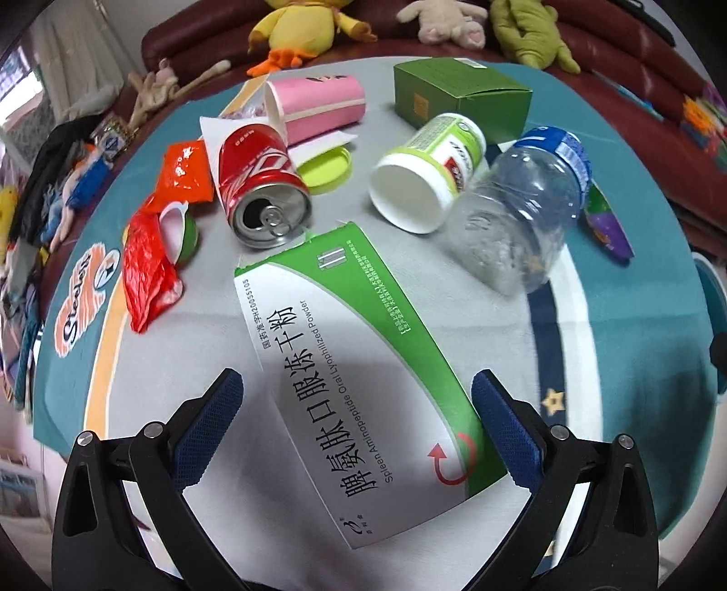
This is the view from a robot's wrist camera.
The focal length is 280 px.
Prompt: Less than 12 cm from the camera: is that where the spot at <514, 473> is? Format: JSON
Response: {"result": true}

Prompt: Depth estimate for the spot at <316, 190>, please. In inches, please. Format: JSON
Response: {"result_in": 8}

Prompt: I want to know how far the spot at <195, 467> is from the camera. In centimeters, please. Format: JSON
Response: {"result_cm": 6}

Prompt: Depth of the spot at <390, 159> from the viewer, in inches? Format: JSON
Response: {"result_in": 6}

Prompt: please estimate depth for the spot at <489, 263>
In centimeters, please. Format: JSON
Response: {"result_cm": 15}

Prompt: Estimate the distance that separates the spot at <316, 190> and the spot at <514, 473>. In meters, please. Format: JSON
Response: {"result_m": 0.21}

